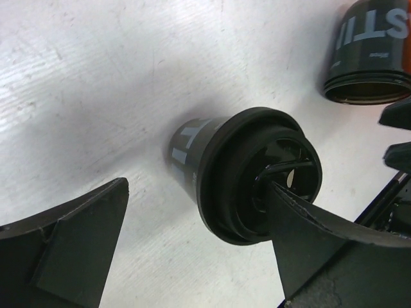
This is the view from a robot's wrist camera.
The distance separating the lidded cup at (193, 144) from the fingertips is 33 mm.
